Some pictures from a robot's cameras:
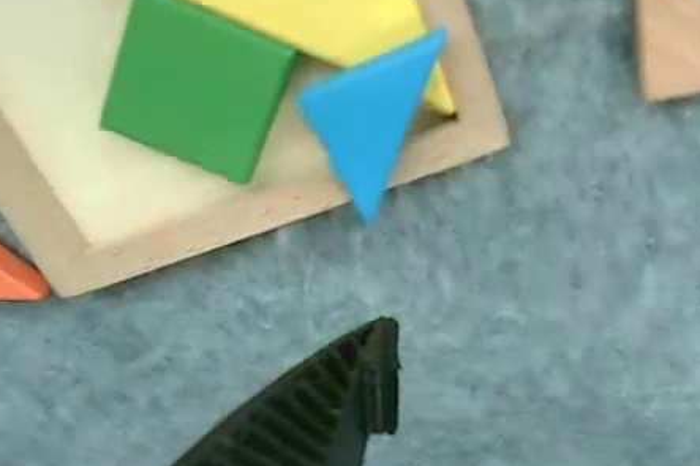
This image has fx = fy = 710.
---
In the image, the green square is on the left.
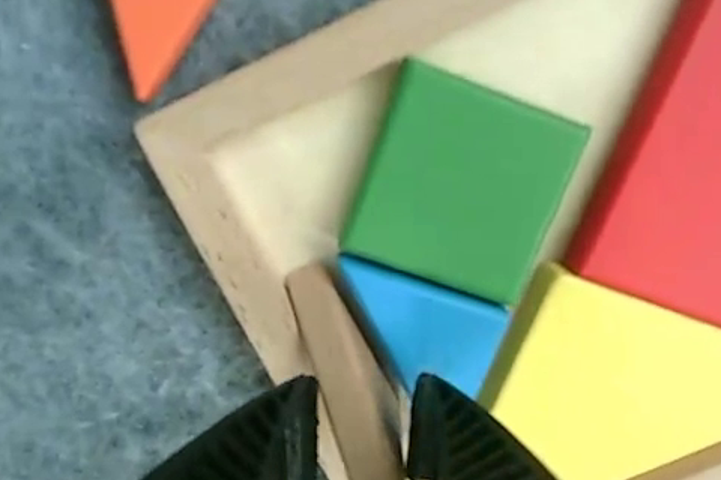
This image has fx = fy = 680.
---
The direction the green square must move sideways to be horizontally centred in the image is left.
